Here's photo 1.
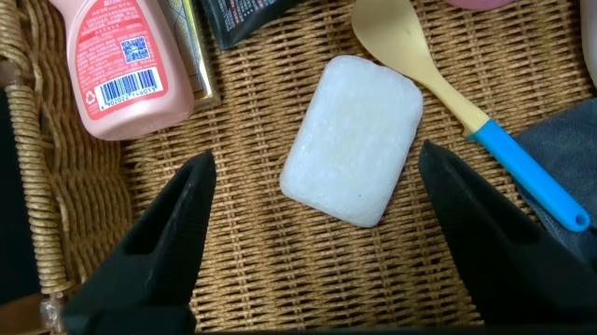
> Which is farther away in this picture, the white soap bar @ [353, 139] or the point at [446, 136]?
the point at [446, 136]
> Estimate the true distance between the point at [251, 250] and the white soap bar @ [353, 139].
about 0.091 m
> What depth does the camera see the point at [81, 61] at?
about 0.139 m
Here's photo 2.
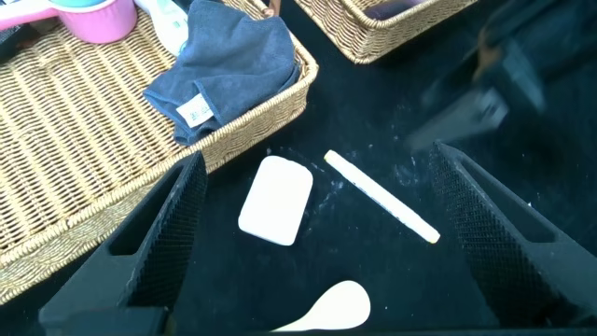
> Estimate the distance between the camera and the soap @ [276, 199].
about 0.306 m
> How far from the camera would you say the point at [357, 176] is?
about 0.345 m
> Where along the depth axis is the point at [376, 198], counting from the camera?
about 0.338 m
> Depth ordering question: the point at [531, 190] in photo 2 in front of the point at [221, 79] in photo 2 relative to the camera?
no
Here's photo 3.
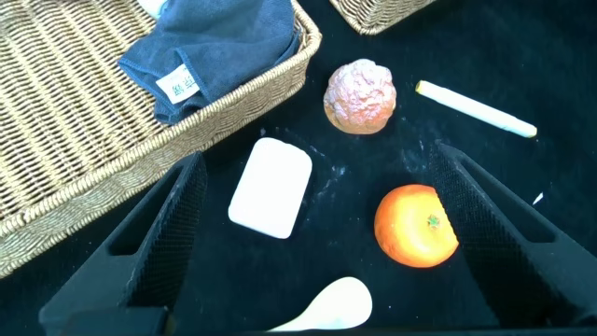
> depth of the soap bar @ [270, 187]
about 0.273 m
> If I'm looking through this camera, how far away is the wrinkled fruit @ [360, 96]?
about 0.284 m
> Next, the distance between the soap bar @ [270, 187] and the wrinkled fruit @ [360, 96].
about 0.119 m
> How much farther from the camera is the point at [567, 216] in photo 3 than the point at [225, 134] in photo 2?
0.060 m
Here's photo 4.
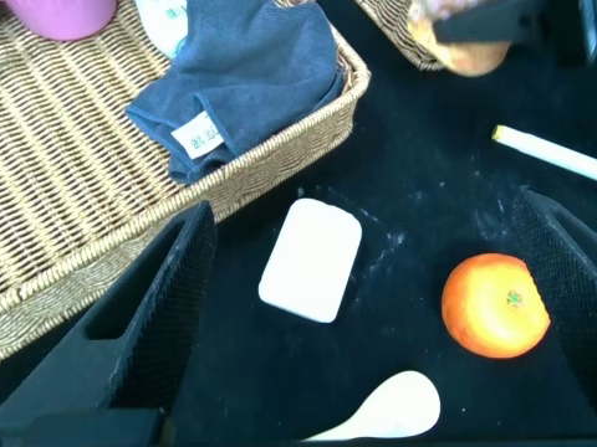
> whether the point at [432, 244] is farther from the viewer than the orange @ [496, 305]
yes
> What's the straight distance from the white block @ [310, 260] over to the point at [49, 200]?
about 0.201 m
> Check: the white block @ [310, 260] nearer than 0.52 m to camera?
yes
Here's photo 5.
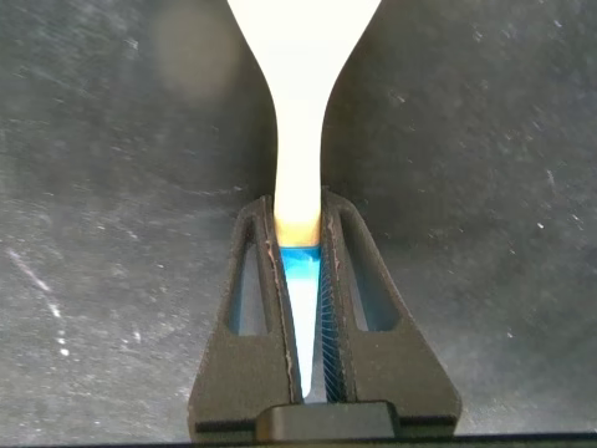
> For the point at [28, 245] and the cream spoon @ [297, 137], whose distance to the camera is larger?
the point at [28, 245]
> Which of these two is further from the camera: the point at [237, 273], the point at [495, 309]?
the point at [495, 309]
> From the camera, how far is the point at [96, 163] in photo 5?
about 0.107 m
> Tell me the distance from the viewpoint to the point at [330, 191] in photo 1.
about 0.157 m
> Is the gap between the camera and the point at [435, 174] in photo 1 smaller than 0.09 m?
no
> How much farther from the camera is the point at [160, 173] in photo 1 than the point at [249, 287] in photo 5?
0.096 m
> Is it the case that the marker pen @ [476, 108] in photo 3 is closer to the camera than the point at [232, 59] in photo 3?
no
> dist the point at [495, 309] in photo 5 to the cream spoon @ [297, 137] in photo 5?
about 0.109 m
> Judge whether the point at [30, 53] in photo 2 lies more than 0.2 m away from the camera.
yes
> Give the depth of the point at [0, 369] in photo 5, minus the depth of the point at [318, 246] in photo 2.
-0.158 m
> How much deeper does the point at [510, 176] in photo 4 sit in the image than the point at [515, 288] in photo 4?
about 0.092 m
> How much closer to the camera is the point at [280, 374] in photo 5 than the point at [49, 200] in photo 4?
0.238 m
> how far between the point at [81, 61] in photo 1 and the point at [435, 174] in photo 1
about 0.162 m
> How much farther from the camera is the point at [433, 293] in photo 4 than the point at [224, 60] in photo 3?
0.049 m
